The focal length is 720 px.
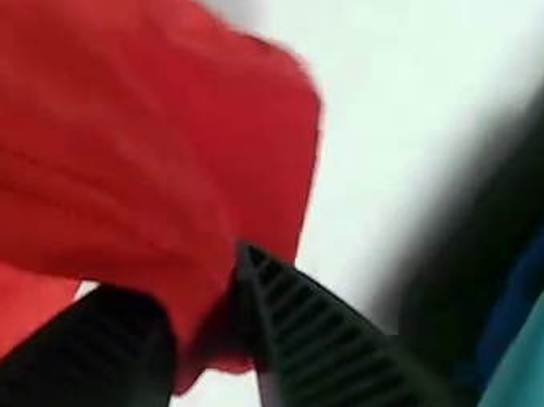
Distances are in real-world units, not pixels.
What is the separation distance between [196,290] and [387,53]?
14.4 centimetres

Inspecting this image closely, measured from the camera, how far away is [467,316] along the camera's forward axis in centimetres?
24.3

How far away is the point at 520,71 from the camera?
0.253 metres

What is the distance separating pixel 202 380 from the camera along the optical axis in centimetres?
24.9

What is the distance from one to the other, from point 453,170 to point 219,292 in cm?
14.6

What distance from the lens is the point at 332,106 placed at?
0.243 m

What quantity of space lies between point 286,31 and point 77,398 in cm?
16.7

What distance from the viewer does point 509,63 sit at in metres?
0.252

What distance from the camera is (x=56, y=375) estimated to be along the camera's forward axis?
0.321 feet

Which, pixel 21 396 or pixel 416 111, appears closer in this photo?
pixel 21 396

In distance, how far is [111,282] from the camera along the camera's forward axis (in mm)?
123

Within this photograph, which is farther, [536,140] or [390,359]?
[536,140]

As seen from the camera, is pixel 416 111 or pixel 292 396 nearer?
pixel 292 396

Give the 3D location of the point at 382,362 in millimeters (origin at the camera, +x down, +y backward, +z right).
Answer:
(22, -101, 15)

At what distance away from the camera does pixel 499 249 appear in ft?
0.817

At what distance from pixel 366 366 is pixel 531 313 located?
0.141m

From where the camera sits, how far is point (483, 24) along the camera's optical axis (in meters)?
0.248

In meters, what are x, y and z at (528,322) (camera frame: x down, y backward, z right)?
(0.035, -0.220, 0.077)

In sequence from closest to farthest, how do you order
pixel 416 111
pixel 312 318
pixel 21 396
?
1. pixel 21 396
2. pixel 312 318
3. pixel 416 111

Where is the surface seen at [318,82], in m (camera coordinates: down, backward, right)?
(-0.041, -0.241, 0.016)

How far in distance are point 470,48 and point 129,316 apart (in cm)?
17.8

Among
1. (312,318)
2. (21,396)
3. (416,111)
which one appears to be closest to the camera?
(21,396)

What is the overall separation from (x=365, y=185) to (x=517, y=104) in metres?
0.062
